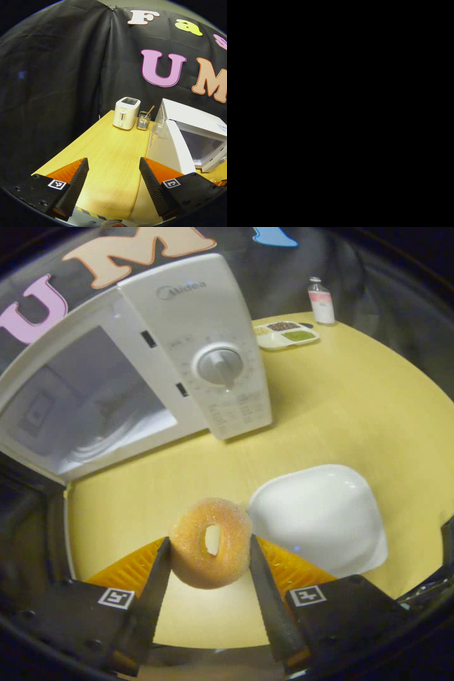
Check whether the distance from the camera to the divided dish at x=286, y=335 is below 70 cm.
Yes.

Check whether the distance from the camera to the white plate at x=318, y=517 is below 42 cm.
Yes.

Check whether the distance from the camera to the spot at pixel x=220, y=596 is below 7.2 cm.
No.

